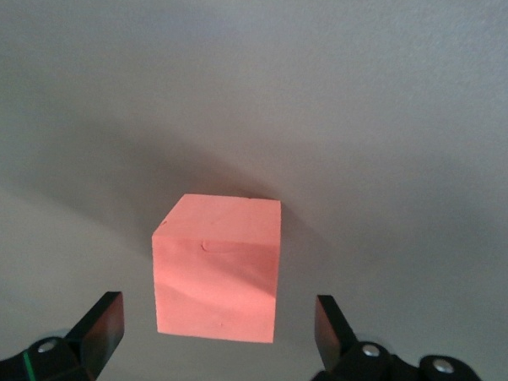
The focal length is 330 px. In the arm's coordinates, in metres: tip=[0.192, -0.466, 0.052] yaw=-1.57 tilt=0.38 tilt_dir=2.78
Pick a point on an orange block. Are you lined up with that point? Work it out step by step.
Orange block: at (218, 269)
Spot straight below the gripper: (220, 310)
Gap right in the picture ≈ 0.000 m
Gap up in the picture ≈ 0.026 m
Picture right, in the arm's axes = (cos(yaw), sin(yaw)) = (cos(-1.57), sin(-1.57)) = (0.001, -1.000)
Picture up, in the arm's axes = (-sin(yaw), cos(yaw)) = (1.000, 0.001)
Move = gap right · picture right + gap up · picture up = 0.000 · (0.001, -1.000) + 0.026 · (1.000, 0.001) = (0.026, 0.000) m
Goal = tip + move = (0.192, -0.466) + (0.026, 0.000) = (0.218, -0.466) m
Distance to move = √(0.026² + 0.000²) = 0.026 m
Lined up (within 0.02 m)? 0.026 ≥ 0.02, so no
